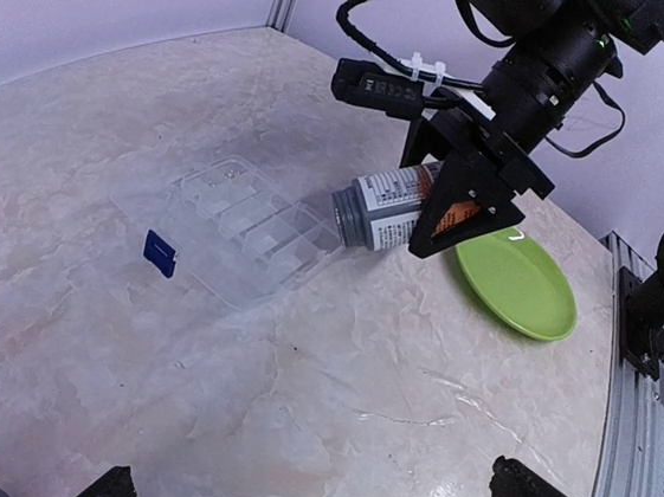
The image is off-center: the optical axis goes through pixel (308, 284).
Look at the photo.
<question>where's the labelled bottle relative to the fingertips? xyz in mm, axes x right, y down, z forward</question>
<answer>(43, -97, 172)</answer>
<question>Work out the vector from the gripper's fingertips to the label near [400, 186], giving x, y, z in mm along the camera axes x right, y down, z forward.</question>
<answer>(59, -115, 172)</answer>
